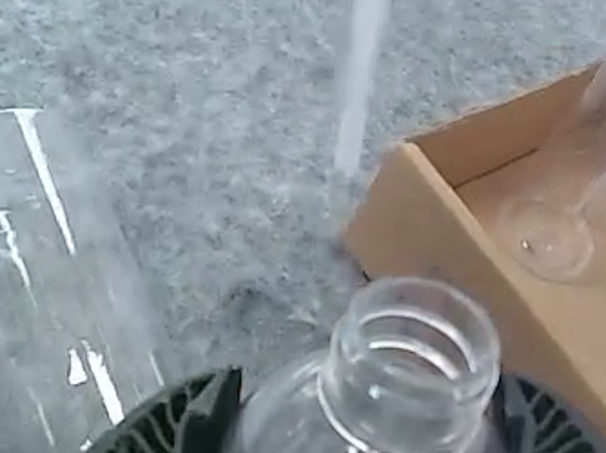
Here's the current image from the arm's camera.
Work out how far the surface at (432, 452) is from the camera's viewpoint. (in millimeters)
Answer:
112 mm
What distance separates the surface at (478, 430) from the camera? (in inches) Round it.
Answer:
5 in
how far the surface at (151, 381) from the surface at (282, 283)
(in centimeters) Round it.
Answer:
5 cm
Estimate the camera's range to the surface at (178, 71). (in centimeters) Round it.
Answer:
30 cm
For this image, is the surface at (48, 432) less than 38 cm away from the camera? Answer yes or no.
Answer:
Yes
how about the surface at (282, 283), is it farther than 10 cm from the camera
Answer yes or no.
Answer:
Yes
